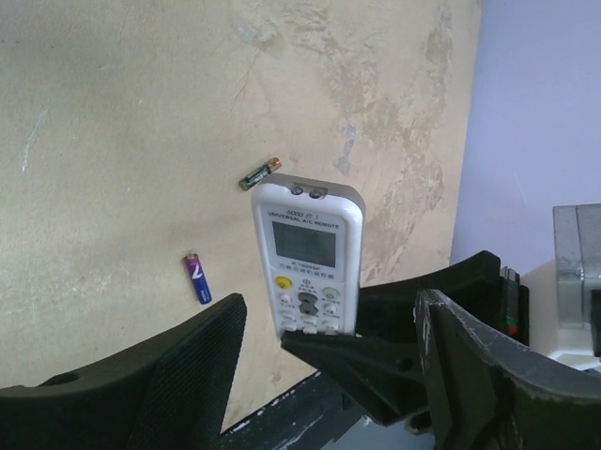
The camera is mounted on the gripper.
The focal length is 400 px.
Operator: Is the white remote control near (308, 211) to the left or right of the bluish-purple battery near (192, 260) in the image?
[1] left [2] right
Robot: 2
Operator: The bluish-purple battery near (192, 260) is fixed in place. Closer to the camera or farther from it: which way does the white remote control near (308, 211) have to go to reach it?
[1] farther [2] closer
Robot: 1
